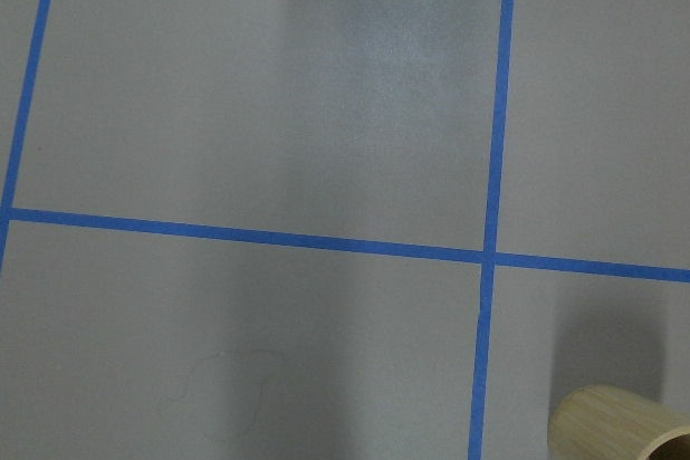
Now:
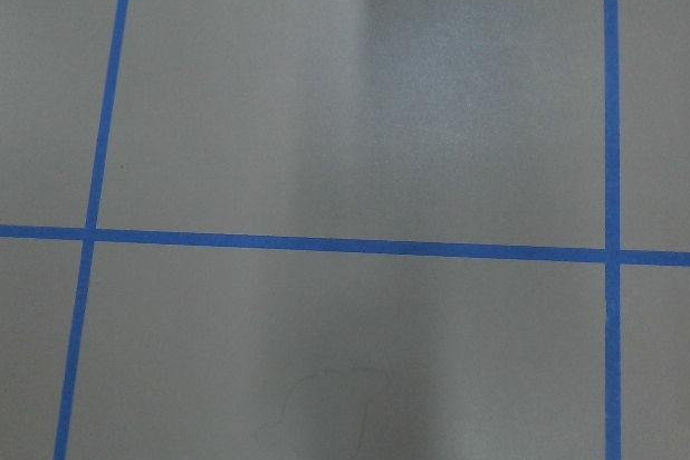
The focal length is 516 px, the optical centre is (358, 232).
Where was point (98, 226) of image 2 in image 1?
[14, 205]
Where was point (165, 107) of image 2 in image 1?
[86, 93]
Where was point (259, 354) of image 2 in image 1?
[166, 334]
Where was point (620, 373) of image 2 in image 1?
[487, 361]
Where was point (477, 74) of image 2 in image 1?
[383, 85]
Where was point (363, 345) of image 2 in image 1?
[263, 329]
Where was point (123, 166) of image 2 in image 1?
[41, 148]
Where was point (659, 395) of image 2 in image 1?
[518, 381]
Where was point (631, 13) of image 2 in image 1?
[522, 40]
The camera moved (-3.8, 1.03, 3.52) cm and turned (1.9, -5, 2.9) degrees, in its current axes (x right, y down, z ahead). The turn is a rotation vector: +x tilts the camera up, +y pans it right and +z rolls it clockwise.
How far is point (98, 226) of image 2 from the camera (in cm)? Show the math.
Match in image 1: (14, 205)
Lens distortion: small
Corrected for the turn = (14, 205) rotated by (-1.9, 5, -2.9) degrees = (75, 239)
Disparity in x = 75 − 98 = -23 px
Pixels from centre = 75 − 358 = -283 px
Depth = (focal length × move right − pixels from centre × move ahead) / disparity = (516 × (-3.8) − (-283) × 3.52) / (-23) = (-1960.8 − (-996.16)) / (-23) = -964.64 / (-23) = 41.9 cm
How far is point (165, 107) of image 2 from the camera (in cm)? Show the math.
Match in image 1: (86, 93)
Lens distortion: small
Corrected for the turn = (86, 93) rotated by (-1.9, 5, -2.9) degrees = (137, 129)
Disparity in x = 137 − 165 = -28 px
Pixels from centre = 137 − 358 = -221 px
Depth = (focal length × move right − pixels from centre × move ahead) / disparity = (516 × (-3.8) − (-221) × 3.52) / (-28) = (-1960.8 − (-777.92)) / (-28) = -1182.88 / (-28) = 42.2 cm
